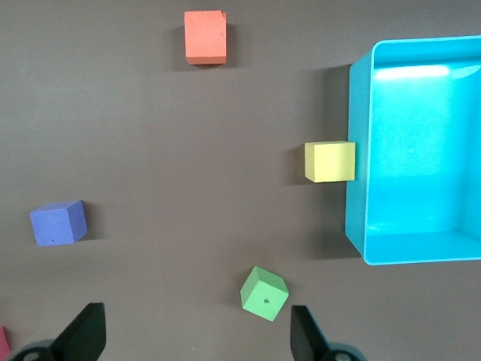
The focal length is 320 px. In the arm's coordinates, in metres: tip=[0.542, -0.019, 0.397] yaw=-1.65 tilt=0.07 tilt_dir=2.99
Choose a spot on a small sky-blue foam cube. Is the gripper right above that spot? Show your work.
Small sky-blue foam cube: at (59, 224)
Going straight down, the gripper lands at: (214, 188)
Offset right in the picture ≈ -0.249 m
Offset up in the picture ≈ -0.046 m
Picture right, in the arm's axes = (cos(yaw), sin(yaw)) = (cos(-1.65), sin(-1.65)) = (-0.079, -0.997)
Picture up, in the arm's axes = (-sin(yaw), cos(yaw)) = (0.997, -0.079)
Move = offset right · picture right + offset up · picture up = -0.249 · (-0.079, -0.997) + (-0.046) · (0.997, -0.079) = (-0.026, 0.252) m
New position = tip + move = (0.542, -0.019) + (-0.026, 0.252) = (0.516, 0.233) m
Distance to move = √((-0.026)² + 0.252²) = 0.253 m
Lined up (within 0.02 m)? 0.253 ≥ 0.02, so no
